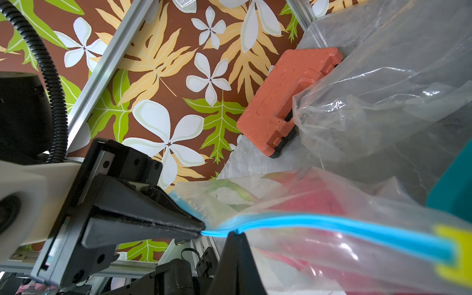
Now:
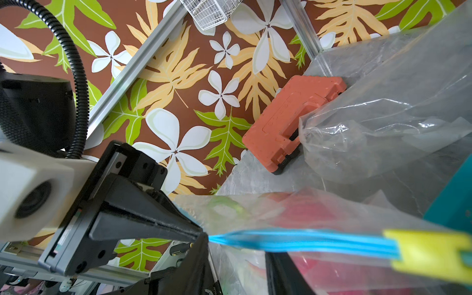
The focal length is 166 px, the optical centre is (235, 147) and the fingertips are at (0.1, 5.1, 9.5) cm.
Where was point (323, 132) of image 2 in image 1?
[319, 111]
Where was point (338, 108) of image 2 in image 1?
[334, 82]
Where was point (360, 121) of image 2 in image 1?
[358, 94]
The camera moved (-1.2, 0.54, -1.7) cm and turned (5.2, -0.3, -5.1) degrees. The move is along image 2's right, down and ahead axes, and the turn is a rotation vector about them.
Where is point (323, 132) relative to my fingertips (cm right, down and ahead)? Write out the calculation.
In image 1: (319, 111)
Lens distortion: small
Without the rotation = (319, 111) rotated by (-5.2, 0.3, 5.1) degrees = (321, 134)
Shift in x = 321 - 323 = -2 px, too small to triangulate
Depth by eye ~ 24.4 cm
Right of the camera ~ 13.0 cm
Down from the camera ~ -2.0 cm
Offset = (right, down, depth) - fingertips = (13.0, -2.0, 24.4) - (0.1, 5.1, 9.5) = (12.9, -7.1, 14.9) cm
Between the fingers? no
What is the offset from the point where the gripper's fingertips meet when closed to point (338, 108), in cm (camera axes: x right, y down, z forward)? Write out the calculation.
In image 1: (334, 82)
Lens distortion: small
Without the rotation = (334, 82) rotated by (-5.2, 0.3, 5.1) degrees = (337, 107)
Shift in x = 337 - 338 = -1 px, too small to triangulate
Depth by eye ~ 23.8 cm
Right of the camera ~ 14.9 cm
Down from the camera ~ -5.2 cm
Offset = (right, down, depth) - fingertips = (14.9, -5.2, 23.8) - (0.1, 5.1, 9.5) = (14.8, -10.3, 14.3) cm
Between the fingers? no
